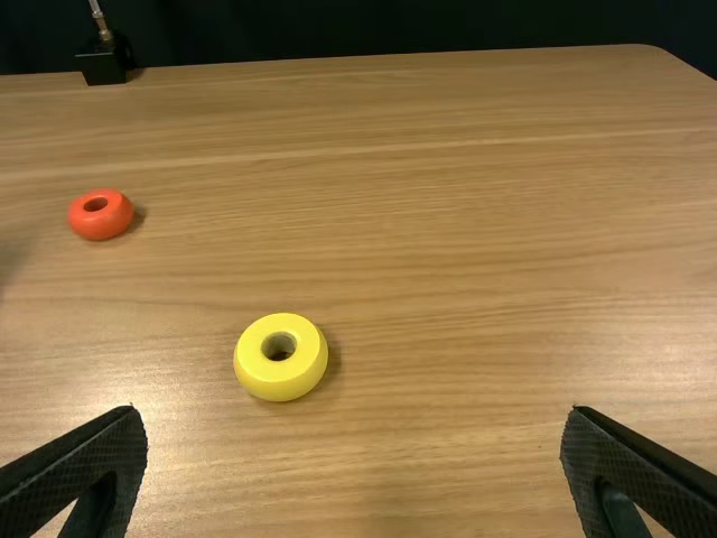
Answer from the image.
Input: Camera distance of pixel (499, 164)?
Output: 0.380 m.
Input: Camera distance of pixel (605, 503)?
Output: 0.081 m.
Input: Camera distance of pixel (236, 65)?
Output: 0.547 m.
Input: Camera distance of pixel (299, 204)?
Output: 0.343 m.
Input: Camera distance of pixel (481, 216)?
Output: 0.329 m.
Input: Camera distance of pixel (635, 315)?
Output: 0.261 m.
